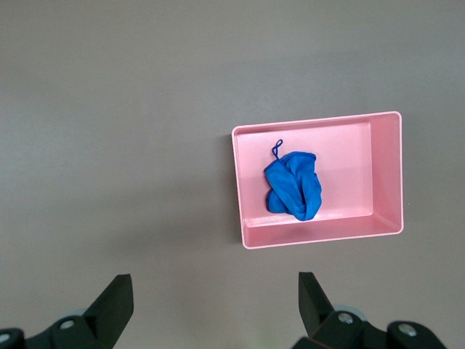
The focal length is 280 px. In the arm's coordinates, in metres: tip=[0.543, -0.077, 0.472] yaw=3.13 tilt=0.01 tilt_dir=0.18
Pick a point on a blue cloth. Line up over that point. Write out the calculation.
Blue cloth: at (294, 194)
Where the gripper would land: (229, 177)
Gap right in the picture: about 0.135 m
Gap up in the picture: about -0.030 m
Picture right, in the arm's axes = (cos(yaw), sin(yaw)) = (cos(3.13), sin(3.13)) = (-1.000, 0.012)
Picture up, in the arm's axes = (-sin(yaw), cos(yaw)) = (-0.012, -1.000)
Move = gap right * picture right + gap up * picture up = 0.135 * (-1.000, 0.012) + (-0.030) * (-0.012, -1.000) = (-0.135, 0.032) m
New position = tip + move = (0.543, -0.077) + (-0.135, 0.032) = (0.408, -0.045) m
Length of the move = sqrt((-0.135)^2 + 0.032^2) = 0.139 m
Lined up before moving (within 0.02 m)? 0.139 >= 0.02, so no
